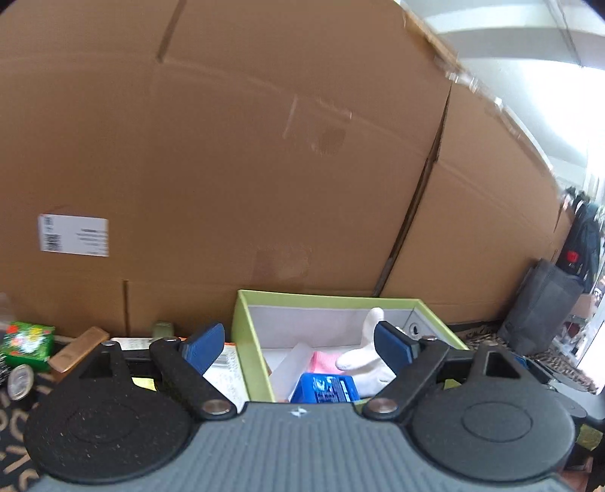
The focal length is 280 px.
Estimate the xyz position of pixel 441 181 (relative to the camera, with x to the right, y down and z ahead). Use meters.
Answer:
(0.210, -0.106, 0.357)

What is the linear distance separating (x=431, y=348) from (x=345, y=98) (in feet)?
0.877

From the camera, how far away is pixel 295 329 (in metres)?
0.352

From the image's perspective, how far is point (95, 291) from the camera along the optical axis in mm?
250

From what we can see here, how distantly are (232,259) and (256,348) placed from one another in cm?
11.3

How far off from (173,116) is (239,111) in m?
0.064

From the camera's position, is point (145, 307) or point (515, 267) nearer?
point (145, 307)

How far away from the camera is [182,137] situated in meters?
0.225

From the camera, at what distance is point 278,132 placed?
25.7cm

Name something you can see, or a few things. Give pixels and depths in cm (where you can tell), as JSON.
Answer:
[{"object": "small green carton", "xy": [27, 340]}, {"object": "green-rimmed box", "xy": [241, 333], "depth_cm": 28.0}, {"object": "blue packet", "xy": [325, 386], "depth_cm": 24.9}, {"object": "translucent white tube", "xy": [291, 363], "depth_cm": 32.2}, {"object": "brown bar", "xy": [75, 348], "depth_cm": 20.8}, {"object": "white-and-pink sock", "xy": [363, 359], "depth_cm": 29.5}]

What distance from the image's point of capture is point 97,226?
0.740ft

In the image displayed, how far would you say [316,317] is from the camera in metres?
0.359

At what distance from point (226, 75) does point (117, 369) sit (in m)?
0.249

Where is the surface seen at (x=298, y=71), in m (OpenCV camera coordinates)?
(0.000, -0.183, 0.233)

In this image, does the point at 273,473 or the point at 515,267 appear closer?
the point at 273,473

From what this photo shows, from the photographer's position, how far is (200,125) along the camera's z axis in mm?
227

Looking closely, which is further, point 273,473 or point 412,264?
point 412,264

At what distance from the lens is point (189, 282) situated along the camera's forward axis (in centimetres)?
29.3
